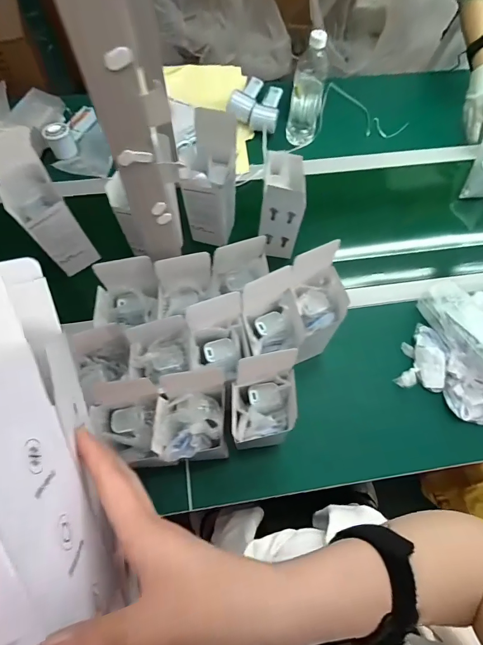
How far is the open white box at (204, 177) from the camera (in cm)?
63.6
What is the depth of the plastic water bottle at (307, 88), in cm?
76.2
